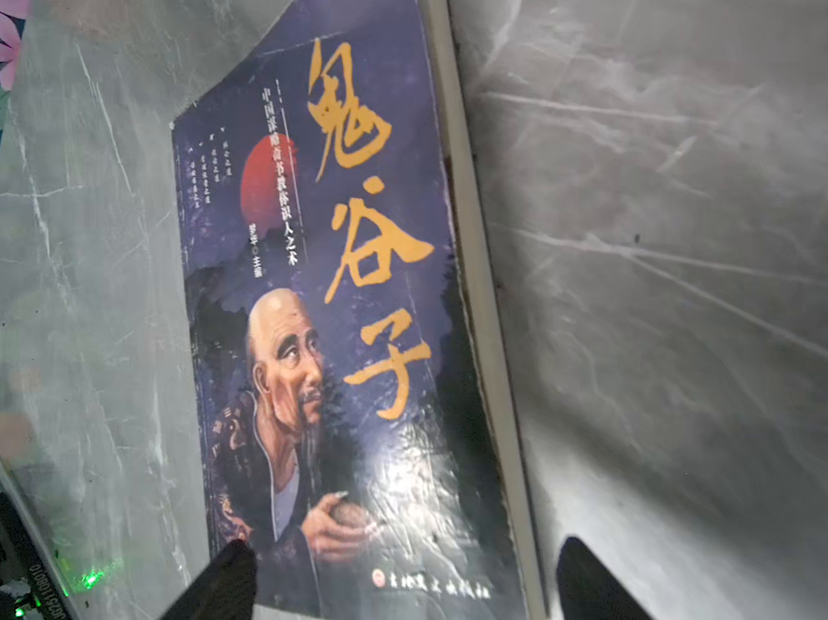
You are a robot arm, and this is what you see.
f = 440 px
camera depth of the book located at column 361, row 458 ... 14.9 centimetres
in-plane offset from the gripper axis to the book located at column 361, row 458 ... left 1.1 centimetres; down 2.1 centimetres
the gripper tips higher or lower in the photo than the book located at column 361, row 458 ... lower
